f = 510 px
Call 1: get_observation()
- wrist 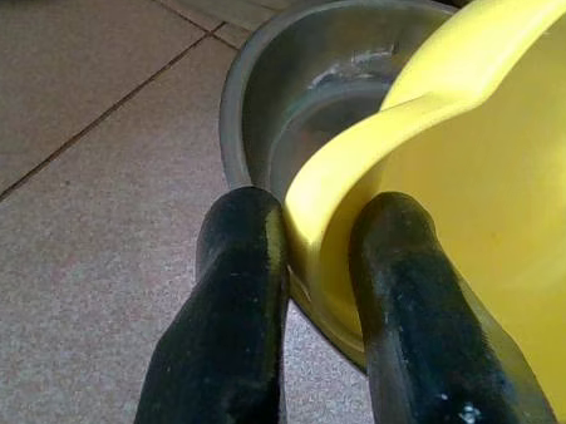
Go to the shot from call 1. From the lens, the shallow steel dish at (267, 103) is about 0.183 m away.
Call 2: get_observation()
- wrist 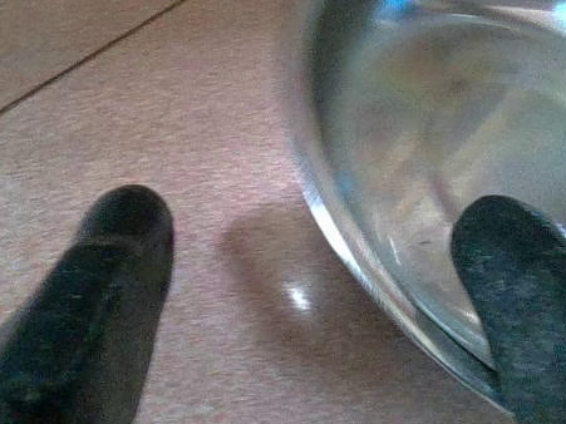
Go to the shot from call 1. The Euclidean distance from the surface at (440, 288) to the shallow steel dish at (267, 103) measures 0.127 m.
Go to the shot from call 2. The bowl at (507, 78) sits 0.162 m from the camera.
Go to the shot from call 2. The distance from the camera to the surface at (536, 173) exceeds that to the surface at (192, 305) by 0.034 m.
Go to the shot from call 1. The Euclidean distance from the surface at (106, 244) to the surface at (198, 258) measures 0.064 m.
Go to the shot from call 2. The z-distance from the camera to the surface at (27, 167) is 0.128 m.
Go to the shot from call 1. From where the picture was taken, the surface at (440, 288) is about 0.069 m away.
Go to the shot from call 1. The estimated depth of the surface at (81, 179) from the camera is 0.152 m.
